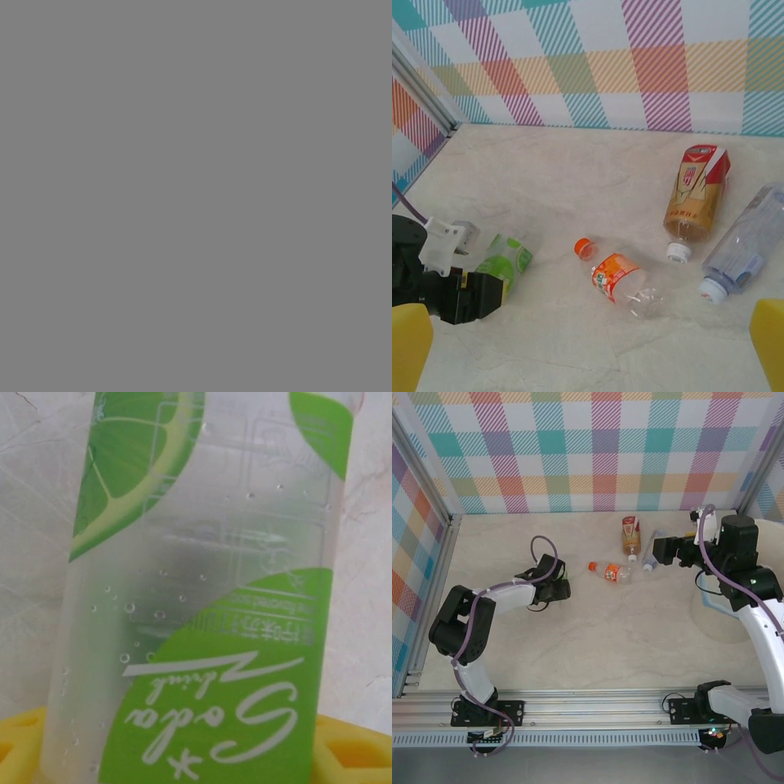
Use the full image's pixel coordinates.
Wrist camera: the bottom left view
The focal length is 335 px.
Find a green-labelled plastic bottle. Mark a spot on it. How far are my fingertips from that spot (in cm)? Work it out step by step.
Where the fingertips would meet: pixel (166, 723), depth ~ 9.3 cm
Green-labelled plastic bottle: pixel (194, 604), depth ~ 6.0 cm
Ahead = object depth - fingertip depth = 6.0 - 9.3 = -3.3 cm
Right of the fingertips ~ 0.5 cm
Down from the fingertips ~ -3.4 cm
Straight-line distance = sqrt(ahead**2 + right**2 + down**2) = sqrt((-3.3)**2 + 0.5**2 + (-3.4)**2) = 4.8 cm
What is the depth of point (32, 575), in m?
0.11
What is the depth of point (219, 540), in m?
0.06
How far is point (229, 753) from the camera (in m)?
0.06
